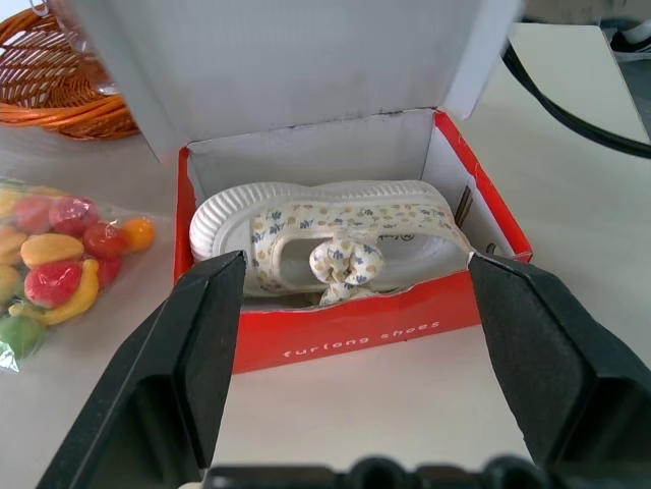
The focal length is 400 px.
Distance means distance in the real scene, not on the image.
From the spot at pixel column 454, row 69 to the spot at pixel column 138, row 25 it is 18.2 centimetres.
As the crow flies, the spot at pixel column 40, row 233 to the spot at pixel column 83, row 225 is 2.7 centimetres.
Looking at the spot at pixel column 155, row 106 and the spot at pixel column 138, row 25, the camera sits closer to the spot at pixel column 138, row 25.
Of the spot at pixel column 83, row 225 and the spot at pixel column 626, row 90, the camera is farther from the spot at pixel column 626, row 90.
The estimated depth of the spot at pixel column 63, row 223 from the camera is 28.2 centimetres.
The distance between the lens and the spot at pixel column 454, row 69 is 25.0 centimetres.
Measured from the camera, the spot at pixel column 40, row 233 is 27.4 centimetres away.
